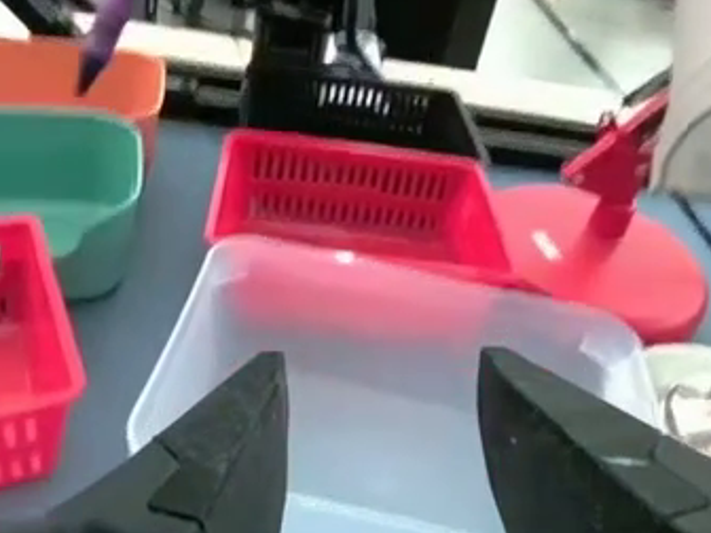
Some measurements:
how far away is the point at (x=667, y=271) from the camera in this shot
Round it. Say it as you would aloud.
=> forty-two centimetres
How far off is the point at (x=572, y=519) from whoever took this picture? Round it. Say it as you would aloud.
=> eight centimetres
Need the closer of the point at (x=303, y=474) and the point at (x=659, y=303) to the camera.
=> the point at (x=303, y=474)
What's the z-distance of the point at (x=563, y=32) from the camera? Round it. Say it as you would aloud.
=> three hundred sixty-three centimetres
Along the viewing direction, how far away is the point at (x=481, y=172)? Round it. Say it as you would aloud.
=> forty-one centimetres
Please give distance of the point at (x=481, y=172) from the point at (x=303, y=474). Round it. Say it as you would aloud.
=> twenty-one centimetres
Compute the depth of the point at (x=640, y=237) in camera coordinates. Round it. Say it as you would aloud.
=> forty-four centimetres
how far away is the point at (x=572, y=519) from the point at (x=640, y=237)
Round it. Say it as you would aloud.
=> forty centimetres
